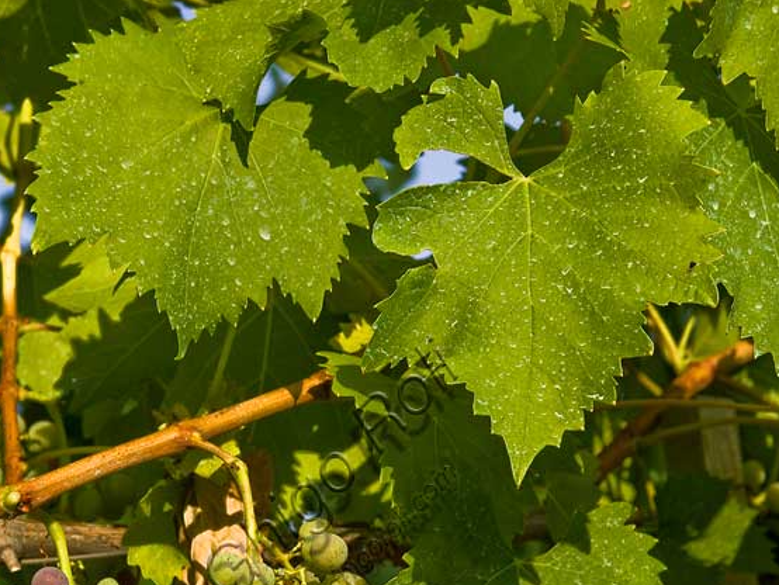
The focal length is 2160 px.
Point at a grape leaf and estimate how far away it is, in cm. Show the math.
Pixel: (546, 253)
Endpoints: (457, 377), (661, 78)
Apparent size = √((661 − 457)² + (377 − 78)²) = 362 px
Actual size ≈ 12.6 cm
Distance = focal length × actual size ÷ apparent size = 2160 × 12.6 ÷ 362 = 75.2 cm
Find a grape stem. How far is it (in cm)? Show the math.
Pixel: (239, 483)
Endpoints: (200, 436), (258, 542)
Apparent size = √((258 − 200)² + (542 − 436)²) = 121 px
Actual size ≈ 4.4 cm
Distance = focal length × actual size ÷ apparent size = 2160 × 4.4 ÷ 121 = 78.5 cm
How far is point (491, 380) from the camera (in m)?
0.739
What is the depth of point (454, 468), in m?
0.829
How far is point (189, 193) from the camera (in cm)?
82.2
